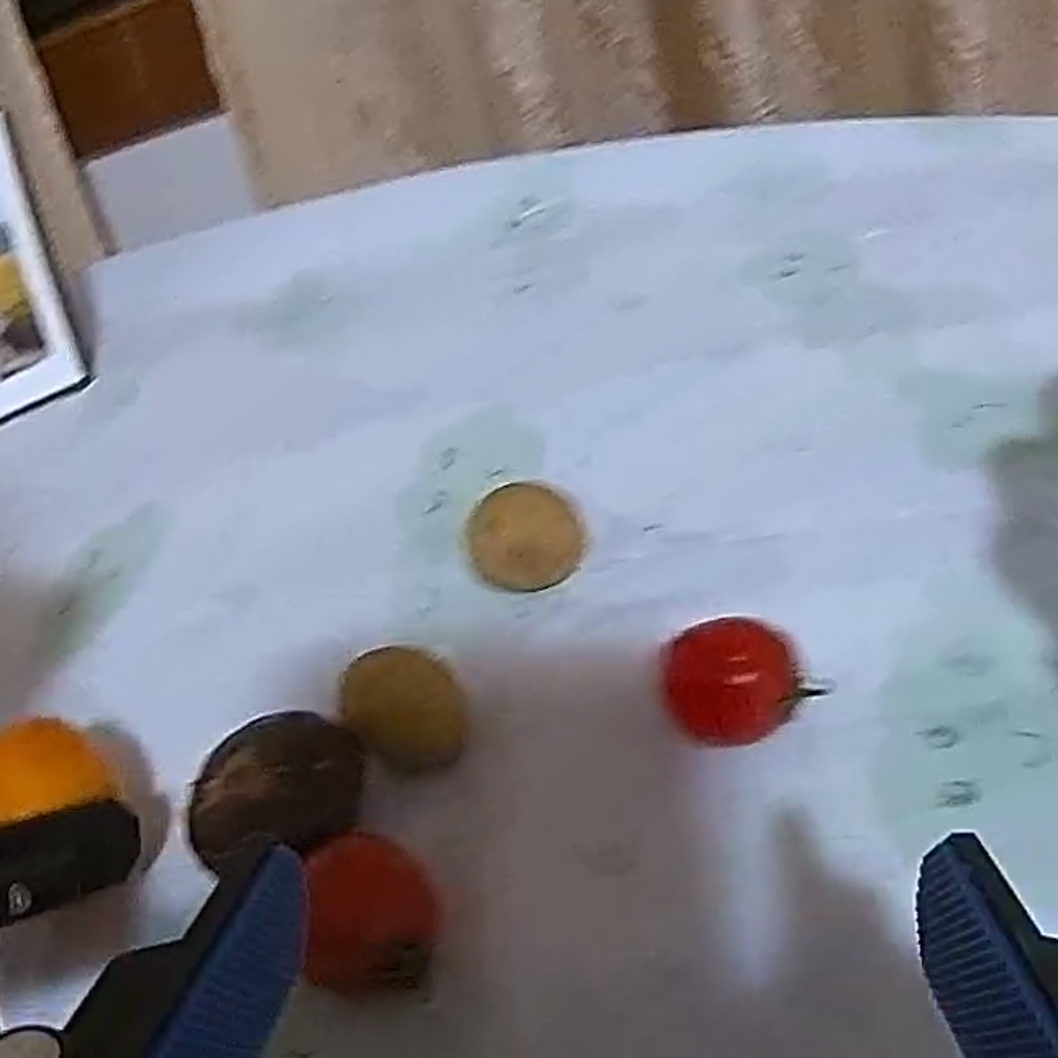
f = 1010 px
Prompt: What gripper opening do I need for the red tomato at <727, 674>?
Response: approx. 26 millimetres

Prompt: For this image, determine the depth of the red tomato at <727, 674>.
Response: approx. 187 millimetres

